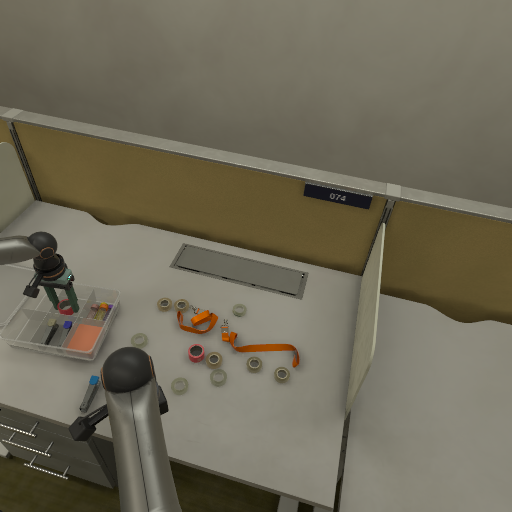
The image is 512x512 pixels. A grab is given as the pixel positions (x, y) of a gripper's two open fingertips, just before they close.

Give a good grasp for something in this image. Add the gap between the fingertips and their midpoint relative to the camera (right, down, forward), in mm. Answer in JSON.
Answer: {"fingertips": [[184, 356], [208, 353]], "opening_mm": 64, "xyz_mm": [-159, 266, 1131]}

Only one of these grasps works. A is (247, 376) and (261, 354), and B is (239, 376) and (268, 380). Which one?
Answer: A

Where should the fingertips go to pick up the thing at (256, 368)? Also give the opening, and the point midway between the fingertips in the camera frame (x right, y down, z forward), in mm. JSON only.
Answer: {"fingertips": [[243, 355], [262, 374]], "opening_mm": 76, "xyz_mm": [-8, 291, 1123]}

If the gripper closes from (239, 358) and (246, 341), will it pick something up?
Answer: Yes

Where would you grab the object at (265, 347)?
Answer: [[242, 357], [248, 342]]

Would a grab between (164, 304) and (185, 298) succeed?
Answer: No

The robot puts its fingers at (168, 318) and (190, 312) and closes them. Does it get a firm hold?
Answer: Yes

